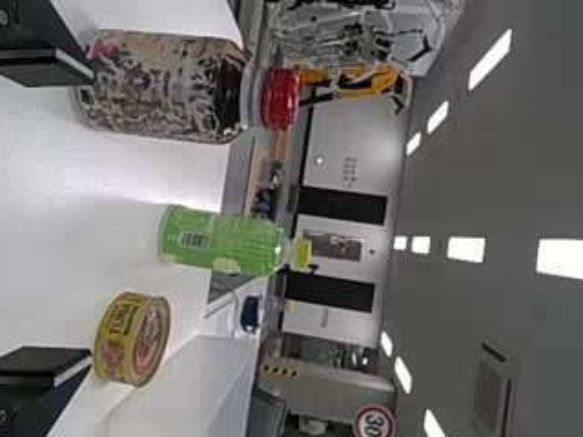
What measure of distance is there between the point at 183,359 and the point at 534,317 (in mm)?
3306

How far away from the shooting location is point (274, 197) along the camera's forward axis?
16.579 ft

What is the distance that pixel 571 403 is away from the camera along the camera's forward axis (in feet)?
8.317

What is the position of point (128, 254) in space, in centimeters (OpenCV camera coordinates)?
(-13.9, 3.0, 33.0)

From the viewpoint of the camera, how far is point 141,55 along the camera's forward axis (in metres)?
0.222

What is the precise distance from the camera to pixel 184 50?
0.729ft

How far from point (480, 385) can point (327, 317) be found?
14.620 ft

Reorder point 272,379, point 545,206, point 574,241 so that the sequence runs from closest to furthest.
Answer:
point 574,241, point 545,206, point 272,379

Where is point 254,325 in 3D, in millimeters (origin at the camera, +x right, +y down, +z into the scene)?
(-140, 395, 1459)

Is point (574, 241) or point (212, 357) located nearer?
point (212, 357)

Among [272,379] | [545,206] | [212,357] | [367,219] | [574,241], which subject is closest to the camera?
[212,357]

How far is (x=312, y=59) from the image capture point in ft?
14.197

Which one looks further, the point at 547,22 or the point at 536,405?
the point at 547,22

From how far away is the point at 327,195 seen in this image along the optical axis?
8084 millimetres

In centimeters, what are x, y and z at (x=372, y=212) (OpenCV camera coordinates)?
(160.5, -12.8, 793.2)

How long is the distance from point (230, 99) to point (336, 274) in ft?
26.099

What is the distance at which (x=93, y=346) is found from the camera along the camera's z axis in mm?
295

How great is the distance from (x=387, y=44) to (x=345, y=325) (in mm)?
5857

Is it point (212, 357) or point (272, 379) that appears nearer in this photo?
point (212, 357)

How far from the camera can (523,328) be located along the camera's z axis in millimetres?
3177

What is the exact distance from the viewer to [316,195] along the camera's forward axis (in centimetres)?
812.5

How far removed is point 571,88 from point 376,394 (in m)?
5.114

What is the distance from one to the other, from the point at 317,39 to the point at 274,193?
1956 millimetres
